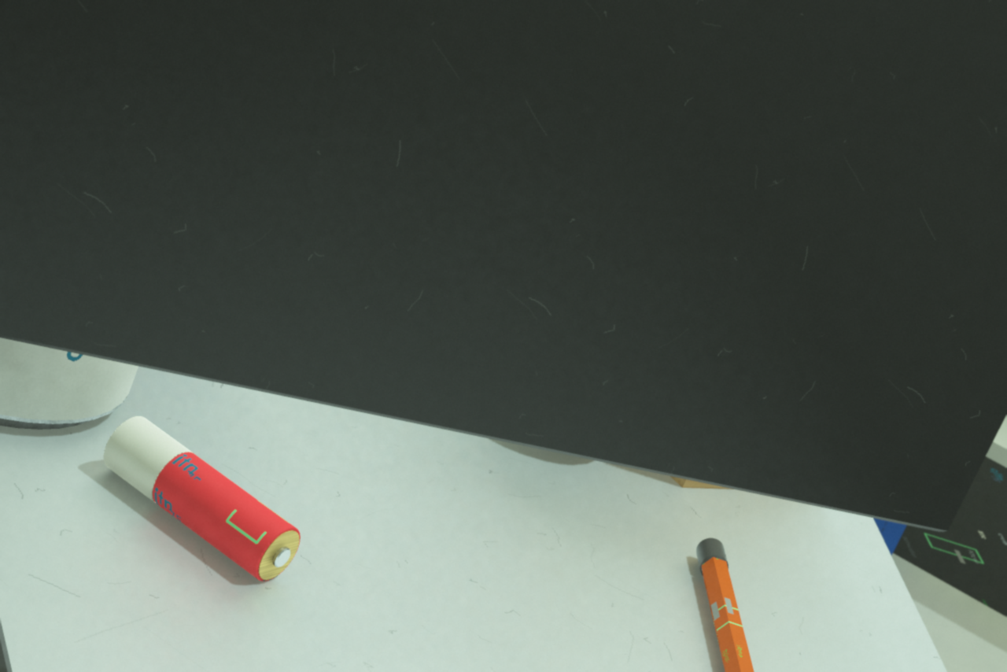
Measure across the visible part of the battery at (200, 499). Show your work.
Physical size: about 1.4 cm
Endpoints: (183, 523), (220, 472)
Size in pixels = sqrt((220 - 183)^2 + (523 - 472)^2) = 63 px
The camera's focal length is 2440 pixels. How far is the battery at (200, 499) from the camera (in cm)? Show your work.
Depth = focal length * physical size / size in pixels = 2440 * 1.4 / 63 = 54.2 cm
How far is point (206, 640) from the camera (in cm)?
51.5
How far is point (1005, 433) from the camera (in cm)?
226.1
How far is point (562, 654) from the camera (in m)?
0.570
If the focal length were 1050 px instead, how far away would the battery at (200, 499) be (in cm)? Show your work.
Depth = focal length * physical size / size in pixels = 1050 * 1.4 / 63 = 23.3 cm
